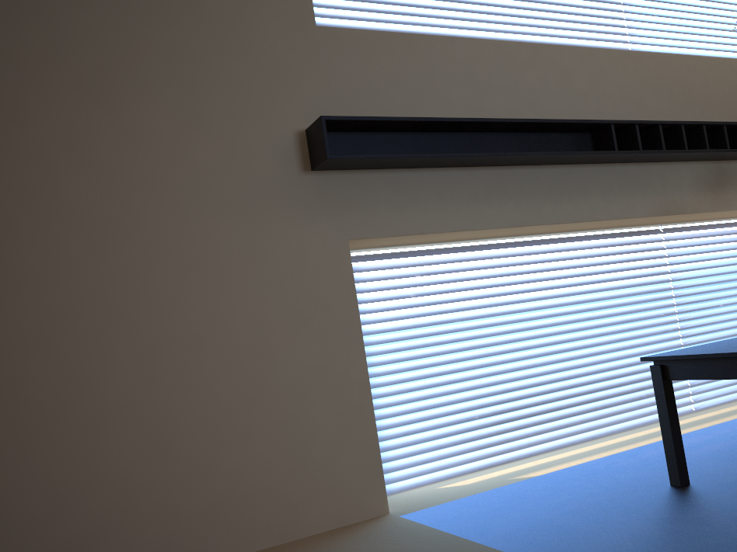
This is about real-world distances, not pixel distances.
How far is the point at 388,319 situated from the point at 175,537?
165 centimetres

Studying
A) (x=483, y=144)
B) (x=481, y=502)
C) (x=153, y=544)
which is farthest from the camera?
(x=483, y=144)

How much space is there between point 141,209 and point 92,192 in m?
0.22

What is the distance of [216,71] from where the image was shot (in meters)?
3.36

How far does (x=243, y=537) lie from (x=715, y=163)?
407cm

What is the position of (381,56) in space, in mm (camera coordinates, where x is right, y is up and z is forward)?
(70, 1197, 3797)

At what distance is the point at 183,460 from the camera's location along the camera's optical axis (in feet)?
9.90

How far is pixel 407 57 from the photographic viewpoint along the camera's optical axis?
3875 mm

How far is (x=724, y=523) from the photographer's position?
8.35 ft

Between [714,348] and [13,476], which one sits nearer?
[13,476]

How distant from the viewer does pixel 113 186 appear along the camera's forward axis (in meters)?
3.06

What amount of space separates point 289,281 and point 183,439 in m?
0.89

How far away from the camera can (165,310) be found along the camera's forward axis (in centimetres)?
308

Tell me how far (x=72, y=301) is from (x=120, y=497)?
853mm

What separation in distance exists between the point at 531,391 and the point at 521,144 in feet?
5.06

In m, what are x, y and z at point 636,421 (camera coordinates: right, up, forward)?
(1.85, -1.01, 4.74)

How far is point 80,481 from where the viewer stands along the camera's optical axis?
2824mm

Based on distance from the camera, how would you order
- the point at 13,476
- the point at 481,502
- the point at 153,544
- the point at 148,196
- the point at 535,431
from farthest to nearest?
the point at 535,431, the point at 481,502, the point at 148,196, the point at 153,544, the point at 13,476

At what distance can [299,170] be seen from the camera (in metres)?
3.48

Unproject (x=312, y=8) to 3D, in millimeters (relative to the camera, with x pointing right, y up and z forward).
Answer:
(-294, 1395, 3647)

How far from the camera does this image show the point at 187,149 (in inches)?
127

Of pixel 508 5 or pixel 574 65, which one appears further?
pixel 508 5

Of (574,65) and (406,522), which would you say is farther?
(574,65)
